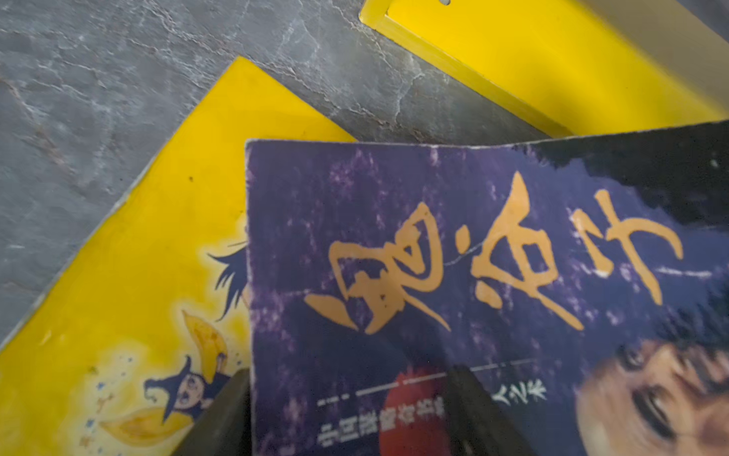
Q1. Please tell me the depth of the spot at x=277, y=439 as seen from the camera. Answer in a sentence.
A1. The distance from the camera to the spot at x=277, y=439 is 8.2 cm.

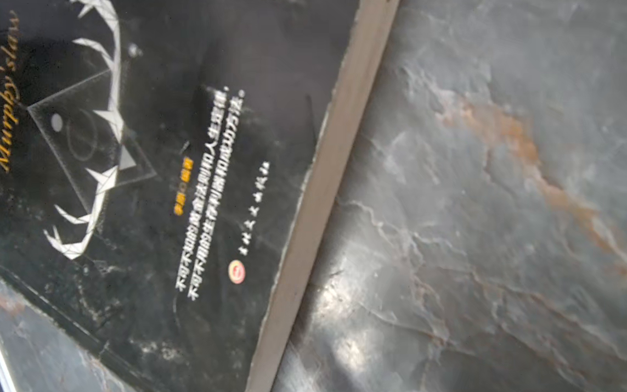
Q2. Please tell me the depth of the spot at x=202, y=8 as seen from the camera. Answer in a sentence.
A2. The distance from the camera to the spot at x=202, y=8 is 11.6 cm.

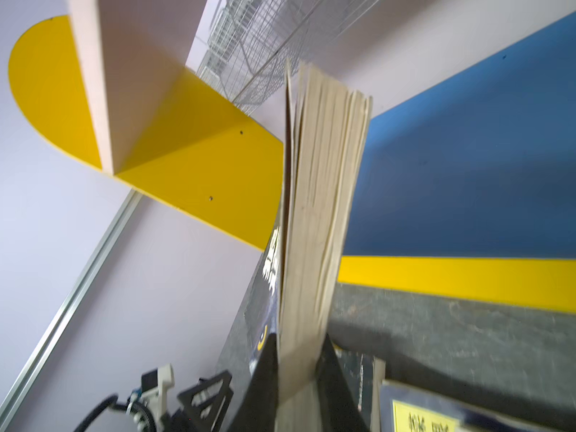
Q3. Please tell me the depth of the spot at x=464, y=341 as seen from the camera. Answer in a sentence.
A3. The distance from the camera to the spot at x=464, y=341 is 27.7 cm.

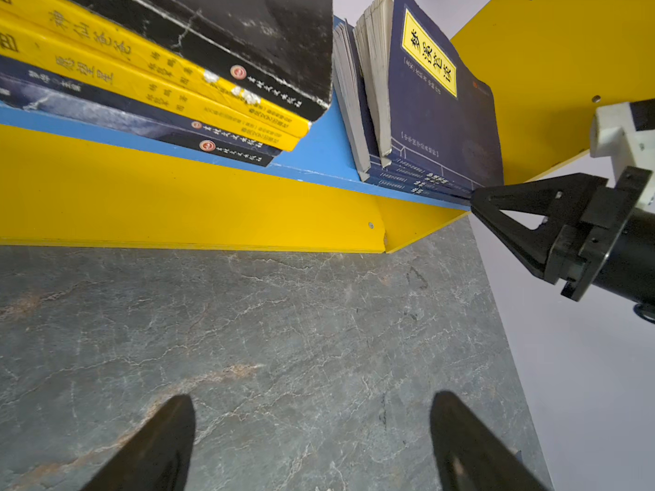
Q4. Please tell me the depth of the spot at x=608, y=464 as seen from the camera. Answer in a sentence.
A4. The distance from the camera to the spot at x=608, y=464 is 50.8 cm.

